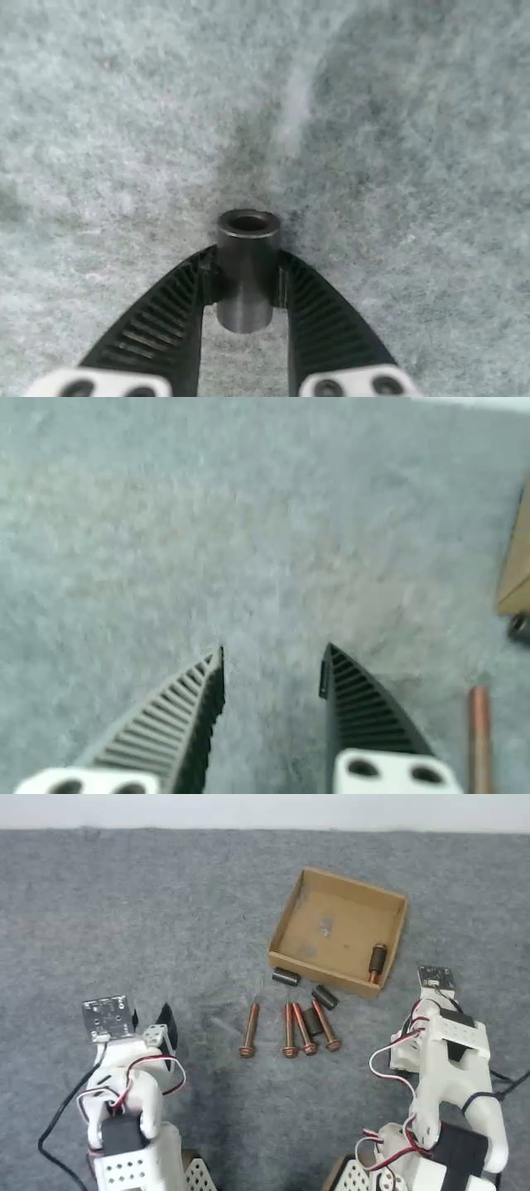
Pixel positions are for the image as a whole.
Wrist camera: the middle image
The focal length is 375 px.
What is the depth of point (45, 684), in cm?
19.2
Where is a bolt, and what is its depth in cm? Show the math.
Position in the image: (478, 729)
Endpoints: (469, 739), (491, 739)
Apparent size = 491 - 469 = 22 px
Real size: about 1.1 cm
Distance = focal length * real size / apparent size = 375 * 1.1 / 22 = 18.8 cm
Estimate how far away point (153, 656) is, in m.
0.196
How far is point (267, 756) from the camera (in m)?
0.179
